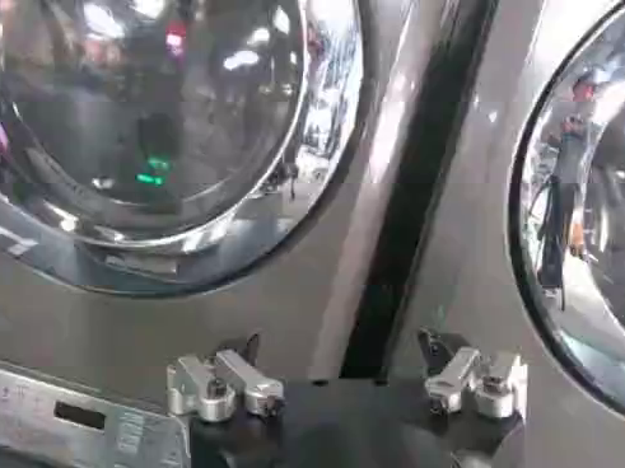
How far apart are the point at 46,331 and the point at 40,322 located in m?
0.015

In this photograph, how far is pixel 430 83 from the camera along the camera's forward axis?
0.510 metres

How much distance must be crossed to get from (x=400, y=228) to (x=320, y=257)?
11.2 cm

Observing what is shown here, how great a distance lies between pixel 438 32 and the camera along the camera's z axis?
49.3cm

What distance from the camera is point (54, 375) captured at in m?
0.592

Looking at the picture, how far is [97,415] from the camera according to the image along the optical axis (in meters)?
0.598

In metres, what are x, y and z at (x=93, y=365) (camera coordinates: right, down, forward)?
(-0.306, 0.184, 0.590)

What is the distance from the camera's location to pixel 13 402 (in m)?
0.597

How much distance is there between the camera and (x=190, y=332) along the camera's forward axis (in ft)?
1.899

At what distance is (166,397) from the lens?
1.942 feet

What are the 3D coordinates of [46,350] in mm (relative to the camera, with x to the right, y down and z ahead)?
(-371, 162, 589)

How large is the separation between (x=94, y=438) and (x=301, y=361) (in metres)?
0.320

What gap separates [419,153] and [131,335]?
1.499 feet

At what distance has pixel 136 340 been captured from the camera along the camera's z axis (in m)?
0.585

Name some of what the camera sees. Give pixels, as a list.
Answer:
- dryer door [126,116]
